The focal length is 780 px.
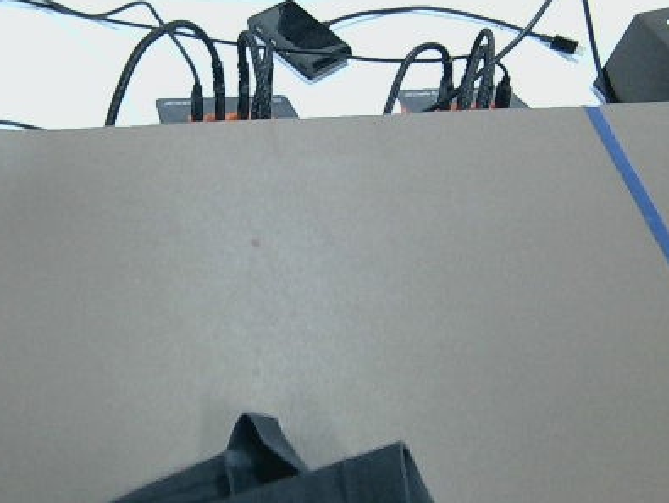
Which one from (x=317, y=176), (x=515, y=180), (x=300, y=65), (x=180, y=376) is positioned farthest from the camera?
(x=300, y=65)

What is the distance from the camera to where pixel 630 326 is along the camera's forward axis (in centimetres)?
38.2

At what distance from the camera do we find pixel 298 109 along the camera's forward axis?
22.77 inches

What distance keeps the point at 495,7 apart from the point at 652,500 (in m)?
0.49

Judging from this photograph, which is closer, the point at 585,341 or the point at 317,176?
the point at 585,341

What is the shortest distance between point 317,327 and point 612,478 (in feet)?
0.45

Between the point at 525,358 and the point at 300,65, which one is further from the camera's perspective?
the point at 300,65

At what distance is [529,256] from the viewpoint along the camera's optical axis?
395mm

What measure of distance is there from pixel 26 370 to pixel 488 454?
19.0 cm

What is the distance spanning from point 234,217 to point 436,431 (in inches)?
5.31

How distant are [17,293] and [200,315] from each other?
7.7 centimetres

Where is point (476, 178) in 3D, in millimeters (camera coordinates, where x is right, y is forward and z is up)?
(74, 420, 38)

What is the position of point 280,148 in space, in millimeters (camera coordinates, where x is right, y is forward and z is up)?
(-28, 403, 53)

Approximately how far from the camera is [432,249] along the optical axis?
0.39 metres

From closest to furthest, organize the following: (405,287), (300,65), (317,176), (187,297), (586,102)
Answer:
(187,297), (405,287), (317,176), (300,65), (586,102)

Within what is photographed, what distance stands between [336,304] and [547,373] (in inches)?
3.90

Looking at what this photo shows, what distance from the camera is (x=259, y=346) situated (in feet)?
1.09

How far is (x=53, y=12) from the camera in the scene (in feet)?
1.93

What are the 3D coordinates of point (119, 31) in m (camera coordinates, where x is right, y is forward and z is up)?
(-0.163, 0.590, 0.166)

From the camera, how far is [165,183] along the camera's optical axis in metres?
0.37

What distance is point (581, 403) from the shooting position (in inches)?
13.75

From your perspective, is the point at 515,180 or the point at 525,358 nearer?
the point at 525,358

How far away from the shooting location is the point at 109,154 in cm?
37.7
